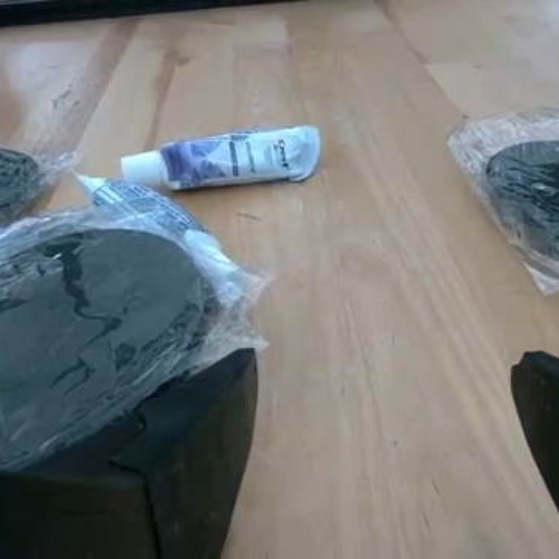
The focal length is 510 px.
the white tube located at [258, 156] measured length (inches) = 3.9
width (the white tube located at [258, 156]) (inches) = 1.0
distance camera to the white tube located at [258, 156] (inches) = 9.9
